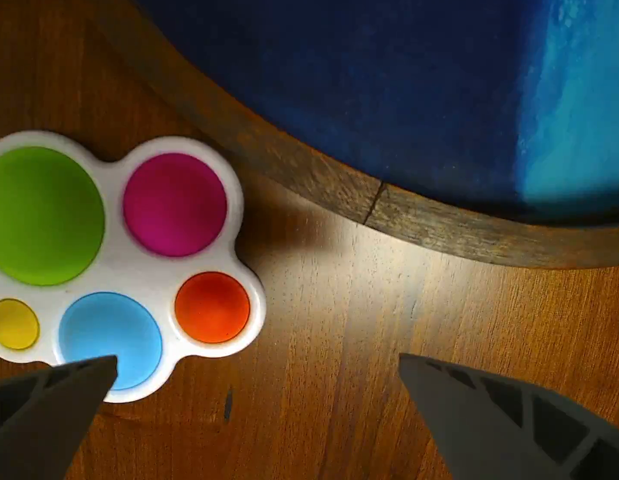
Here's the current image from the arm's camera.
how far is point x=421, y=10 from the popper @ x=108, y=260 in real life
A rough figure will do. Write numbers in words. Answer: Sixteen centimetres
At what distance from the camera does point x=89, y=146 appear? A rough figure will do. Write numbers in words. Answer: Seventeen centimetres
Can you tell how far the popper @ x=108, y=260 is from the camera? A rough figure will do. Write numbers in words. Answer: Seventeen centimetres
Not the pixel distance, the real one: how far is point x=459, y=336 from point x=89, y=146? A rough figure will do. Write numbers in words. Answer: Nineteen centimetres
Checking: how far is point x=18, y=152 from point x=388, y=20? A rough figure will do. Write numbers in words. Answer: Sixteen centimetres
